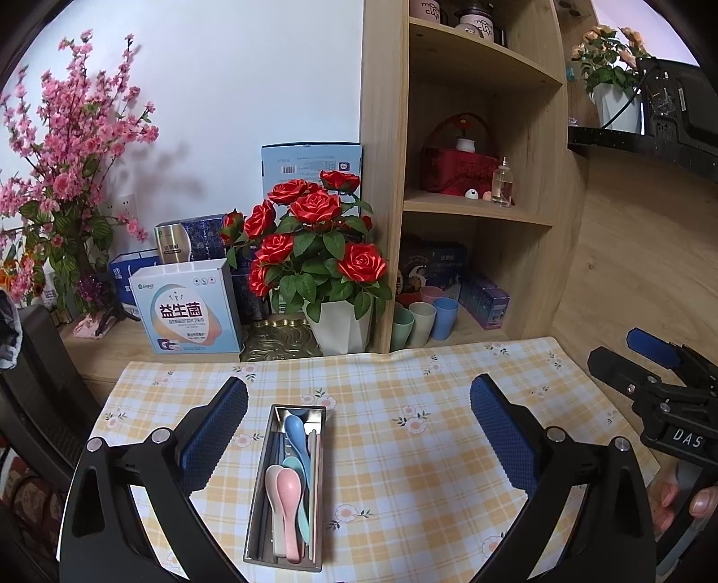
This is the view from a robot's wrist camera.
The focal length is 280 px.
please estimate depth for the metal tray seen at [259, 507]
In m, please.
~0.279 metres.

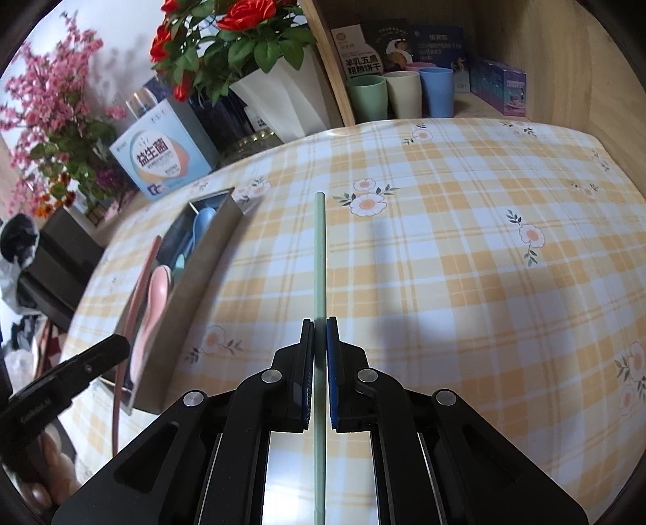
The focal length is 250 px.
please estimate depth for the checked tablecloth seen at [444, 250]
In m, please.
~0.194 metres.

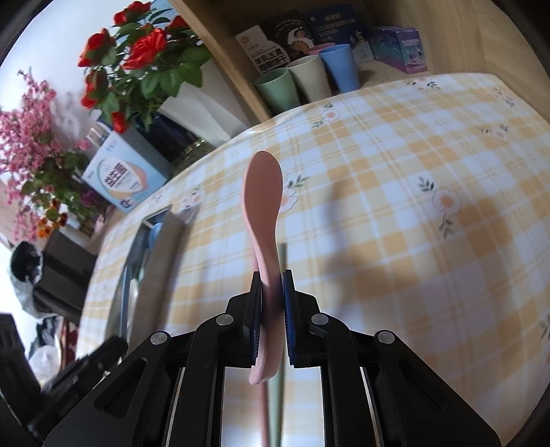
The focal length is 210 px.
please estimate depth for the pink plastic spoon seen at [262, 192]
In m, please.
~0.134 metres.

